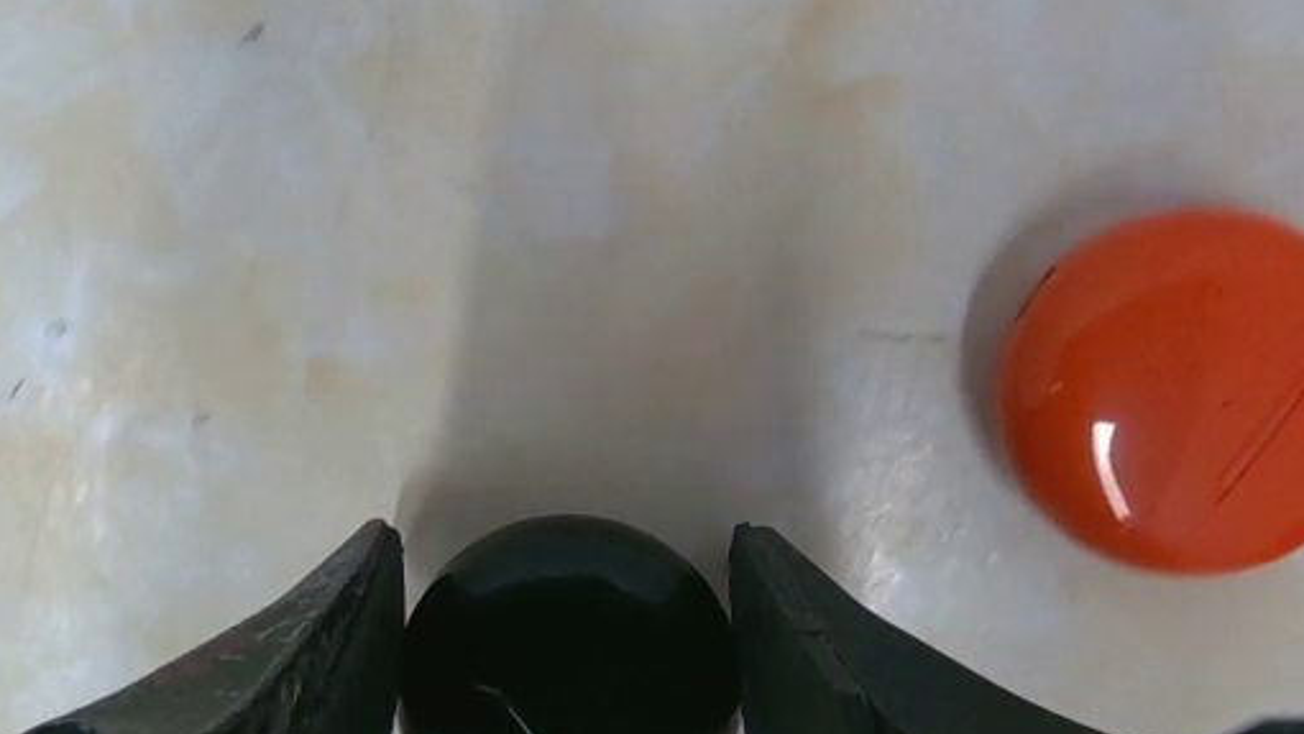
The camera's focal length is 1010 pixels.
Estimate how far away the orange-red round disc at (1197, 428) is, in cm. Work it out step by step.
Actual size ≈ 4.7 cm
Edge pixels: (1197, 210), (1197, 571)
Apparent size = 571 − 210 = 361 px
Depth = focal length × actual size ÷ apparent size = 1010 × 4.7 ÷ 361 = 13.1 cm
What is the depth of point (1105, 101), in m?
0.139
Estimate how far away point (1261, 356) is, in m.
0.123
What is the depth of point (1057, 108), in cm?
13.9
